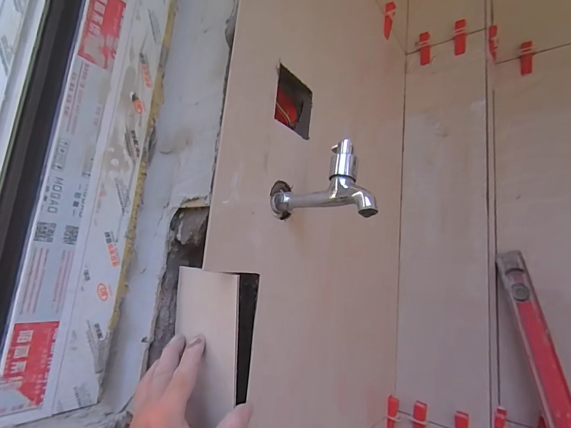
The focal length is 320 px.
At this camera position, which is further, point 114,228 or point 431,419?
point 431,419

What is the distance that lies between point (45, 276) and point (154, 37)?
1.085 ft

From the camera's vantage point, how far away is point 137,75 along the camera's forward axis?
0.42 m

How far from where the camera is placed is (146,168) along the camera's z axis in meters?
0.42

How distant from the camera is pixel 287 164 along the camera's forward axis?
38.6 cm

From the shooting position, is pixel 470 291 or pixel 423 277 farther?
pixel 423 277

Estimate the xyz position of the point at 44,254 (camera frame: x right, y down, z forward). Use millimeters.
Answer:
(-252, 42, 332)

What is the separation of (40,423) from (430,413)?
60.0 cm

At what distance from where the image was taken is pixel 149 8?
43.0 cm

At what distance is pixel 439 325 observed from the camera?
0.60 meters

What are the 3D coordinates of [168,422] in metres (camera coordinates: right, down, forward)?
(-0.097, 0.174, 0.265)

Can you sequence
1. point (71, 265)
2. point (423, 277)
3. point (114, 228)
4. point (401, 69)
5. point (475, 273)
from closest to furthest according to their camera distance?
1. point (71, 265)
2. point (114, 228)
3. point (475, 273)
4. point (423, 277)
5. point (401, 69)

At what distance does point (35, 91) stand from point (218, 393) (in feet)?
1.29

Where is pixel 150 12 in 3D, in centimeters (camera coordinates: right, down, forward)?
(-18.3, -27.2, 43.0)

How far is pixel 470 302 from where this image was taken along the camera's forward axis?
0.57m

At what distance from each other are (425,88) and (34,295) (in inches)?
30.08

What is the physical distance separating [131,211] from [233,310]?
199 mm

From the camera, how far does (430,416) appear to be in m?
0.58

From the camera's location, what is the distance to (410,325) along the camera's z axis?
0.64m

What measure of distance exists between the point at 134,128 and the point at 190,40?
0.456 ft

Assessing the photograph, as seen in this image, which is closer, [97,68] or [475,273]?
[97,68]

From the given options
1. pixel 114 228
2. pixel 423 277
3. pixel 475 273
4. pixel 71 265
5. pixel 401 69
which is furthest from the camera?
pixel 401 69

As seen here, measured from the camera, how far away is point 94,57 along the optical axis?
0.38m
